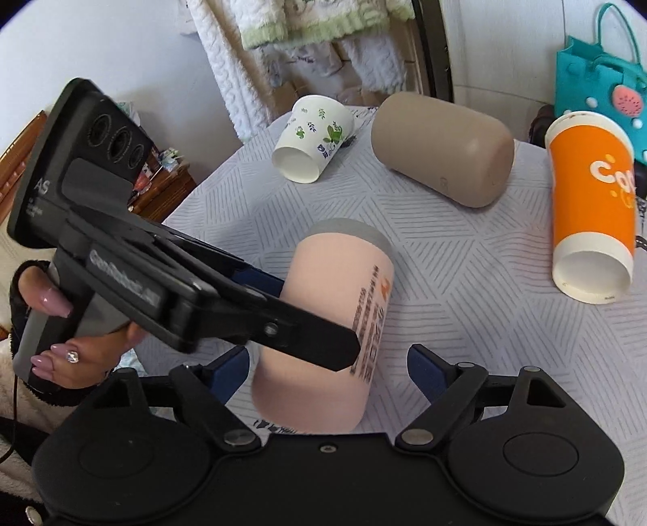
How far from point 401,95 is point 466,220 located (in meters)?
0.12

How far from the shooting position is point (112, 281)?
0.07m

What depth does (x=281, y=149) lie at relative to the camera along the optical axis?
26.1 cm

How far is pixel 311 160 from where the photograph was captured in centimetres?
26.0

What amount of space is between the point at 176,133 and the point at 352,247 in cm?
132.7

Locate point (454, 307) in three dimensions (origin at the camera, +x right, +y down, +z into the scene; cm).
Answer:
(8.2, 1.6, 17.9)

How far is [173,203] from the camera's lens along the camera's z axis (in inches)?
37.34

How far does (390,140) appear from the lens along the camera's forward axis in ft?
0.71

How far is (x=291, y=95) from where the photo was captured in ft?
4.04

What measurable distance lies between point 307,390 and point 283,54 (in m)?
1.43

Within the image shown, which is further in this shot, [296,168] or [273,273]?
[296,168]

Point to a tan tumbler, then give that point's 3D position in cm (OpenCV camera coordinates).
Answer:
[441,146], at (8.2, -9.6, 18.7)

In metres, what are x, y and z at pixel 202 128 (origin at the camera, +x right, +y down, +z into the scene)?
(-0.568, -0.713, 1.183)

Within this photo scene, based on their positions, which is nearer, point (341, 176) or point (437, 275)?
point (437, 275)

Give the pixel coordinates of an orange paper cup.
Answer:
(590, 202)

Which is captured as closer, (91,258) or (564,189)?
(91,258)

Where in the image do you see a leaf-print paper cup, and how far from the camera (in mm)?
(311, 138), 257 mm

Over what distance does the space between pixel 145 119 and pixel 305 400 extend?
1342 mm

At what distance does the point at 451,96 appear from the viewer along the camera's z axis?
81.7cm

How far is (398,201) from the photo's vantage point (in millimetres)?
243
